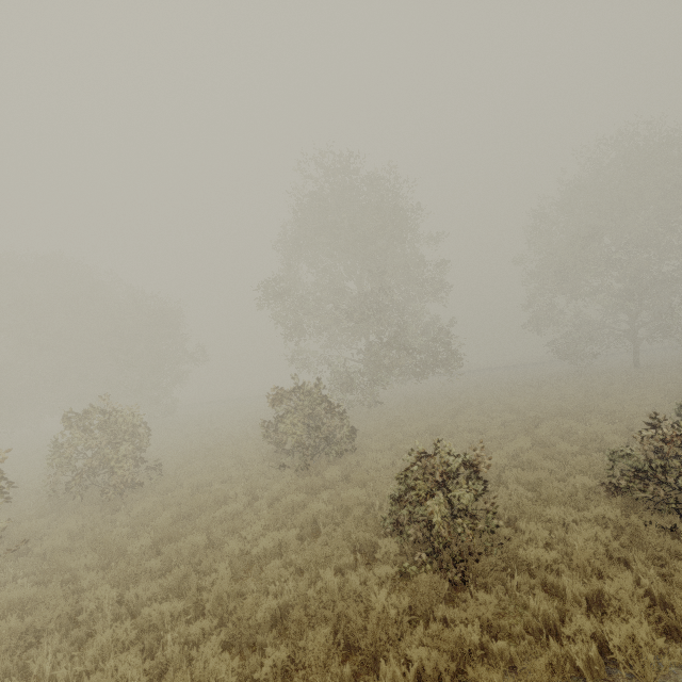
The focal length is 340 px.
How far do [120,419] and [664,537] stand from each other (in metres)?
15.2

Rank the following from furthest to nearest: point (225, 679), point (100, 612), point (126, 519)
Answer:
point (126, 519) > point (100, 612) > point (225, 679)

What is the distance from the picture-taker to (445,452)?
22.5 feet

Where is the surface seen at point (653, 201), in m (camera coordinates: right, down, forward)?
(22.04, -9.80, 24.03)

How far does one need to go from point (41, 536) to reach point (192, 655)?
27.0ft

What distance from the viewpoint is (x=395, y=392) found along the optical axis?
3331cm

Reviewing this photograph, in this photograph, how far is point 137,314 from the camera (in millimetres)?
30562

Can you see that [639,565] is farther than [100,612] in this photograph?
No

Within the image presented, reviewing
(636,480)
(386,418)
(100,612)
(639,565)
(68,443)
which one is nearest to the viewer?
(639,565)

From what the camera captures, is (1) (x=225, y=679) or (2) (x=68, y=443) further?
(2) (x=68, y=443)

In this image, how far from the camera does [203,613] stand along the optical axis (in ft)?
19.5

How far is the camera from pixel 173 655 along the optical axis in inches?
189

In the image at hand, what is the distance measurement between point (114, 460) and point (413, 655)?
10971 mm

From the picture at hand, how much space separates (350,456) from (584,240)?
2333 cm

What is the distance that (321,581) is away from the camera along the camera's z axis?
592 centimetres

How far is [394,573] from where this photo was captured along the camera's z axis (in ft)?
19.7

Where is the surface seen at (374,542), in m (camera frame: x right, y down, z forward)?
(0.69, 4.13, 6.98)

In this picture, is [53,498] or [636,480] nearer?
[636,480]

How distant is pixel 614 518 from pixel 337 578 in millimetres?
5390

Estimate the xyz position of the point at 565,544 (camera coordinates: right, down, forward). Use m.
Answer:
(4.03, 3.65, 6.13)

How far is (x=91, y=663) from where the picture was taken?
16.0ft

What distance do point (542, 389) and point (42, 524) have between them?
89.2 feet

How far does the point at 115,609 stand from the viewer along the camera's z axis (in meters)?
5.88
